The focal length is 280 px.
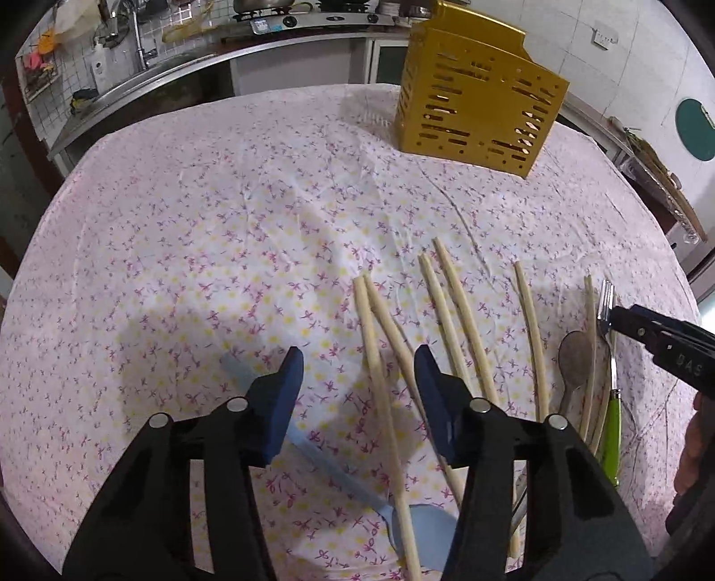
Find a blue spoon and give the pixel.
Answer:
(420, 528)

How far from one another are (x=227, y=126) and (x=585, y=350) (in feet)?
1.310

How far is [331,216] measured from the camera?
18.9cm

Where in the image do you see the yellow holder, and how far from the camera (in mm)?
[478,116], 203 mm

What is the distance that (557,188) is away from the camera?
25.2 cm

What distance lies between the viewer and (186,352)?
131 millimetres

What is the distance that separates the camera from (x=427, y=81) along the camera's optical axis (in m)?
0.181

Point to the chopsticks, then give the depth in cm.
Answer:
(465, 313), 15.6 cm

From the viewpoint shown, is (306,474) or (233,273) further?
(233,273)

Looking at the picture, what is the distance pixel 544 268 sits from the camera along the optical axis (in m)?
0.183

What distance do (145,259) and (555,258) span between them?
1.072 ft

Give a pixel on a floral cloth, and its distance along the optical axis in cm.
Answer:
(188, 233), 17.2 cm

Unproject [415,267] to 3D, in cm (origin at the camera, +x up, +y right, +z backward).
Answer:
(1.2, 3.7, -17.3)

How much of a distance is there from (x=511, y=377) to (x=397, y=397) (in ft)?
0.233

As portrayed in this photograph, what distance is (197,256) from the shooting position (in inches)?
6.41

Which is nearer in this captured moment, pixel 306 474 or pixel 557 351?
pixel 306 474

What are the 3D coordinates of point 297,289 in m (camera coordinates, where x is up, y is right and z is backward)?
(-0.002, -0.035, -0.158)

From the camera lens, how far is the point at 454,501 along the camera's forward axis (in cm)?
10.2

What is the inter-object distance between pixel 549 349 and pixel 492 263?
0.244 ft

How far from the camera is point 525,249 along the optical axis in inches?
7.58

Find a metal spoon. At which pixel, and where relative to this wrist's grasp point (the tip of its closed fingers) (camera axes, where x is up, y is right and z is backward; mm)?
(574,358), offset (-14, 146, -7)

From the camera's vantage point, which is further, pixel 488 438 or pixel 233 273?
pixel 233 273
